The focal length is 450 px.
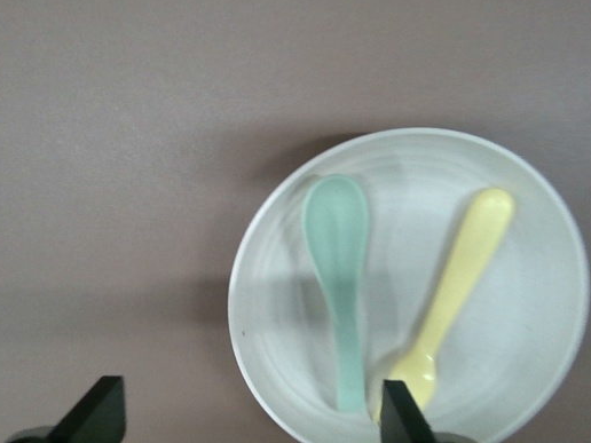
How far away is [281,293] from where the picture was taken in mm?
266

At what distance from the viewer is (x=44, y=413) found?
27.1 centimetres

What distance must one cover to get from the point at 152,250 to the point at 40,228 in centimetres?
6.7

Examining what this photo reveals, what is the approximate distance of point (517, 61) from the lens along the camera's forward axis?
253 millimetres

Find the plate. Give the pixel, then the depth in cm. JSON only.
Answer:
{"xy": [532, 334], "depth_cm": 27.0}

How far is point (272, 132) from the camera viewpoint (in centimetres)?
25.3

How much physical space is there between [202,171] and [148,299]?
8.4cm

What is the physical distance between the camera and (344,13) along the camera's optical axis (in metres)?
0.245

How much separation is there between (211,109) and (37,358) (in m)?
0.187

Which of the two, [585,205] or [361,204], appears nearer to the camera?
[361,204]

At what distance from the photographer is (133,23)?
24.1 cm

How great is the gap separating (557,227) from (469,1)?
133mm

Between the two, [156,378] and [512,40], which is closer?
[512,40]

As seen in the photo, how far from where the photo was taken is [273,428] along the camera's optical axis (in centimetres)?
28.1

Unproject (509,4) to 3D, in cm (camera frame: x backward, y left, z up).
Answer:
(-24.8, -11.6, 11.9)

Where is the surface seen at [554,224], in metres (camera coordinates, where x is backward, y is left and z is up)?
(-0.251, -0.145, -0.002)

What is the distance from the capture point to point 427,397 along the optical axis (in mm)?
269
